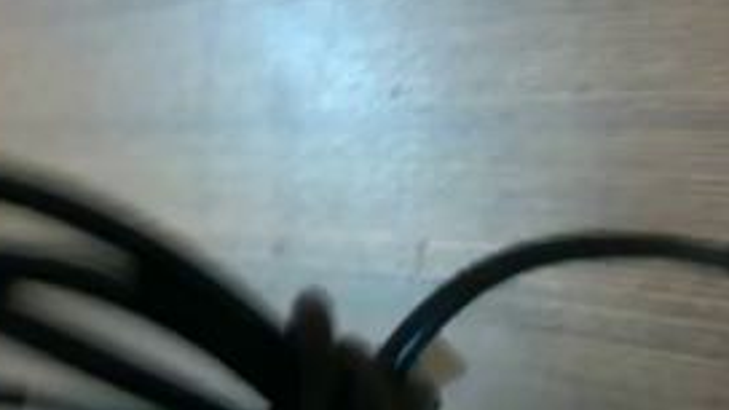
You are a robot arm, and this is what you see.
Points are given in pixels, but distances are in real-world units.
Give an estimate of the distance between pixel 489,46 and pixel 314,194.
8.6 cm
I'd like the distance from the camera to pixel 298,22.
33.7 cm
How much is the distance from pixel 298,22 to pixel 167,121?
7.7 cm
